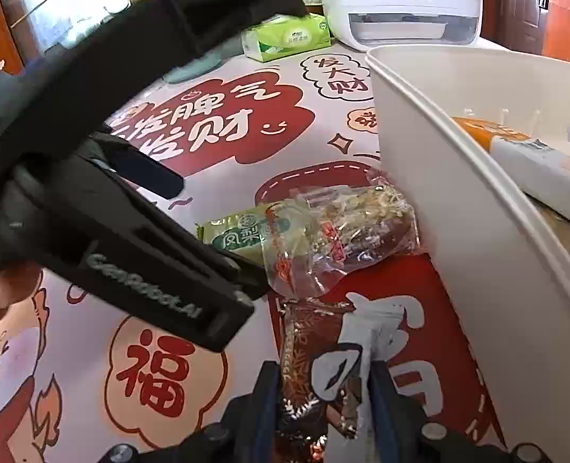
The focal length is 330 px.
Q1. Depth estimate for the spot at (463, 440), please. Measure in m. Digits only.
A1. 0.057

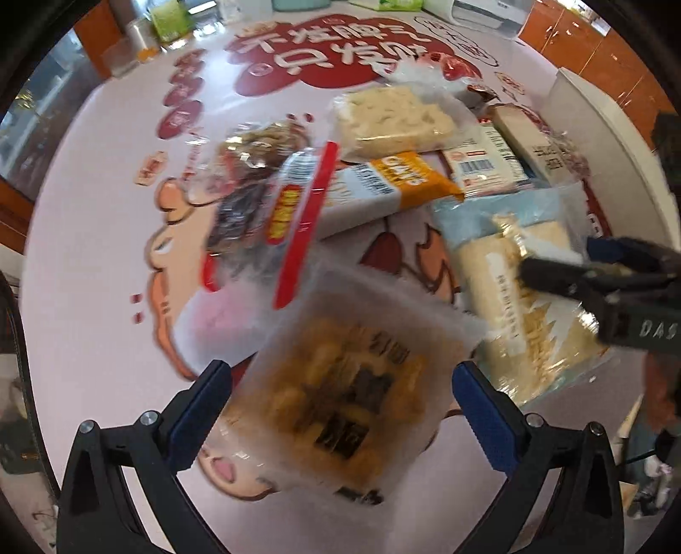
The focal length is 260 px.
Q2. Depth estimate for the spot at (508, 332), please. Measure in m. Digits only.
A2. 0.131

